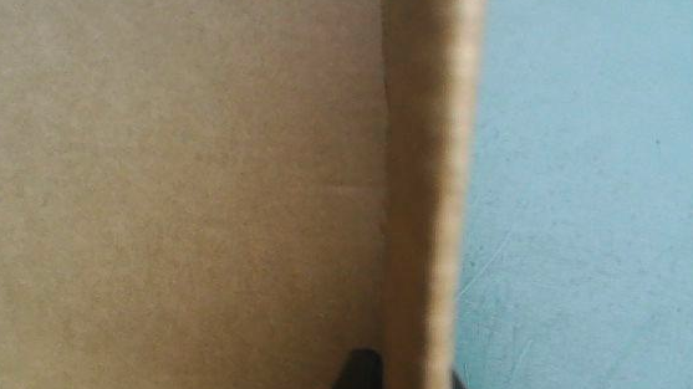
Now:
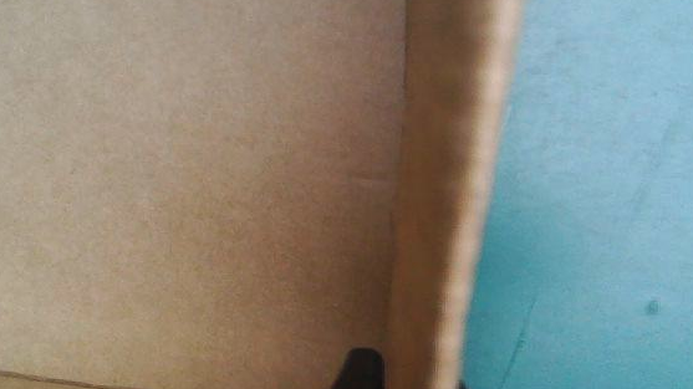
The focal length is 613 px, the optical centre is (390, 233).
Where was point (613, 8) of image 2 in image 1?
[586, 304]
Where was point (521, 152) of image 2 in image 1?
[532, 365]
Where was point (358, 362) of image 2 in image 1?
on the gripper
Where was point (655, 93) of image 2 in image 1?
[603, 351]
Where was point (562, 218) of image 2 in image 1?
out of view
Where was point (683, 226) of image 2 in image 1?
out of view
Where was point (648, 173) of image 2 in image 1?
out of view
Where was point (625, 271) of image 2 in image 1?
out of view
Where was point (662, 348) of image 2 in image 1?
out of view
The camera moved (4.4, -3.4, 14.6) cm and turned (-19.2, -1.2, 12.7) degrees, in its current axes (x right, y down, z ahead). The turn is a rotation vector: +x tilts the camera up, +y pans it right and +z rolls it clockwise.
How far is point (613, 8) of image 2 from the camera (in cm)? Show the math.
Same point in image 1: (586, 304)
Lens distortion: small
With the camera's turn undone = (586, 304) rotated by (19.2, 1.2, -12.7) degrees = (594, 49)
Shift in y = 49 − 8 = 41 px
Pixels from centre = 49 − 233 = -184 px
Depth = (focal length × move down − pixels from centre × move ahead) / shift = (613 × (-3.4) − (-184) × 14.6) / 41 = (-2084.2 − (-2686.4)) / 41 = 602.2 / 41 = 14.7 cm
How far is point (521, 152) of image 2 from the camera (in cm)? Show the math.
Same point in image 1: (532, 365)
Lens distortion: small
With the camera's turn undone = (532, 365) rotated by (19.2, 1.2, -12.7) degrees = (547, 123)
Shift in y = 123 − 152 = -29 px
Pixels from centre = 123 − 233 = -110 px
Depth = (focal length × move down − pixels from centre × move ahead) / shift = (613 × (-3.4) − (-110) × 14.6) / (-29) = (-2084.2 − (-1606)) / (-29) = -478.2 / (-29) = 16.5 cm
